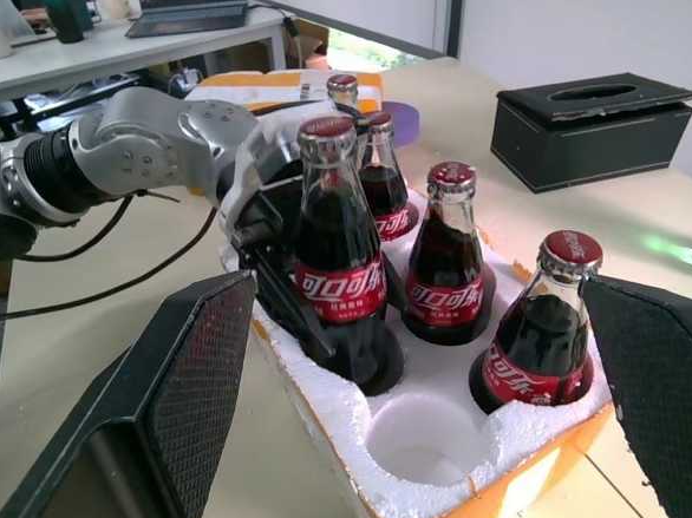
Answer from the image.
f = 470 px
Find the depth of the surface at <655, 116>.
Close to 54.8 cm.

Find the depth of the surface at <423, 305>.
Close to 29.8 cm.

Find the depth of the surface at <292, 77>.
Close to 65.0 cm.

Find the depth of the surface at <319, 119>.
Close to 23.6 cm.

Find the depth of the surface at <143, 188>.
Close to 31.3 cm.

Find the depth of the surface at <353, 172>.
Close to 23.7 cm.

